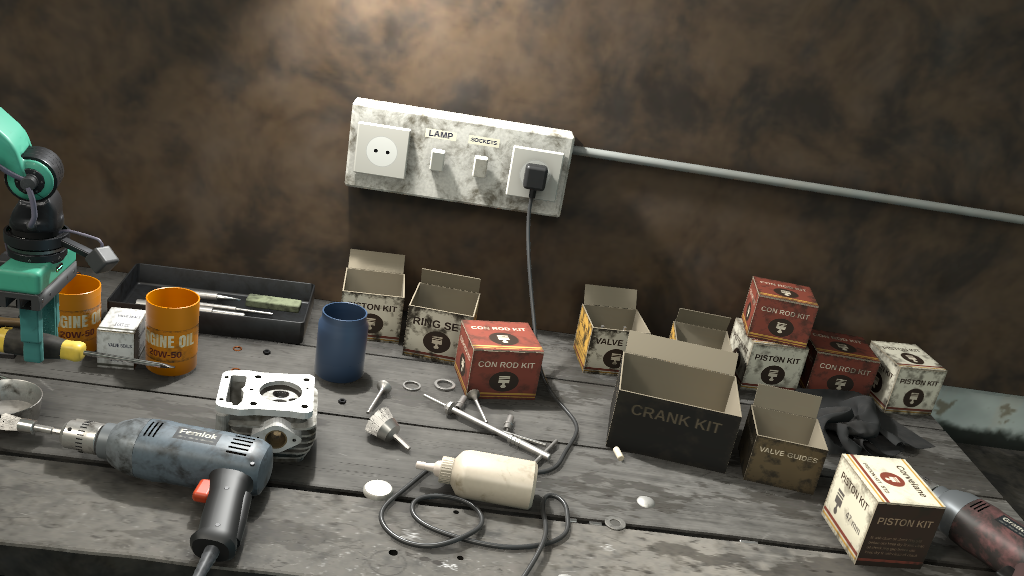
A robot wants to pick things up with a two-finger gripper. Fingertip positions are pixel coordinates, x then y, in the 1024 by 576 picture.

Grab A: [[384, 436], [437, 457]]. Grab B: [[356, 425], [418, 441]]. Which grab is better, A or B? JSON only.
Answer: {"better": "B", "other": "finger_hits_object"}

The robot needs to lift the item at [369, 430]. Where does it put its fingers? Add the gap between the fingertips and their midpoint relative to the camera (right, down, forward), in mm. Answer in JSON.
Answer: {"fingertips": [[352, 430], [412, 436]], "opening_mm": 81, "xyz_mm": [-176, 198, 1255]}

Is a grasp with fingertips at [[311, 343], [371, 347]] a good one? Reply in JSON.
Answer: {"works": false, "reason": "misses"}

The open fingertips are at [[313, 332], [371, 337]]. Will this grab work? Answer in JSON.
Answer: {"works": true}

